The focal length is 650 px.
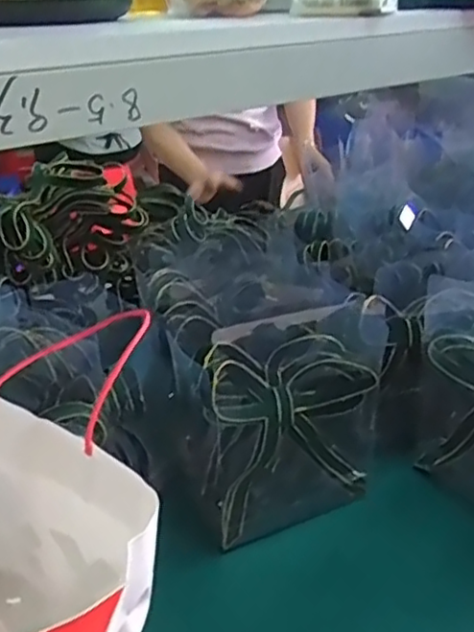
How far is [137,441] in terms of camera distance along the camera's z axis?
730 millimetres

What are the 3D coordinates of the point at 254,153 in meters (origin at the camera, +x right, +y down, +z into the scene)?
(0.046, -0.418, 1.664)

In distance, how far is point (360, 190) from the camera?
1327 millimetres

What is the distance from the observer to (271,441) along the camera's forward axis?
0.650 meters

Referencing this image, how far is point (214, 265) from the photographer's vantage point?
104.4cm

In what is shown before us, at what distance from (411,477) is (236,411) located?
220 millimetres

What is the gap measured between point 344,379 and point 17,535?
333 mm

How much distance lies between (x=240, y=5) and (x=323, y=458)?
0.452 meters

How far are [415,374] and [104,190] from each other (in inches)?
19.82

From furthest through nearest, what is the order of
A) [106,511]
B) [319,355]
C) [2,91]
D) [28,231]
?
[28,231], [319,355], [106,511], [2,91]

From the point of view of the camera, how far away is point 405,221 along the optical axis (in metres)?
0.902

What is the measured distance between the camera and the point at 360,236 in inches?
37.22

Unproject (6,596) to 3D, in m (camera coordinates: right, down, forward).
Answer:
(-0.192, 0.234, 0.565)

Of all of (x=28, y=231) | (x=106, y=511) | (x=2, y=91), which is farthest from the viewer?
(x=28, y=231)

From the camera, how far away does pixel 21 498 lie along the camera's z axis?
52.5 centimetres

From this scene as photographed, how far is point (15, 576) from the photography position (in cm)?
56.7

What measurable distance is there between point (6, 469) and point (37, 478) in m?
0.034

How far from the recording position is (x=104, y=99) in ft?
1.317

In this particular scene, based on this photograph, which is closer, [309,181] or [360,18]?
[360,18]

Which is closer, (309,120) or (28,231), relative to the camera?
(28,231)

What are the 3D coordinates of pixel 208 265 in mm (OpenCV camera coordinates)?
(-45, -82, 1049)

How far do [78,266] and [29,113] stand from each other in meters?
0.578

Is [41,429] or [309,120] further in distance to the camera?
[309,120]
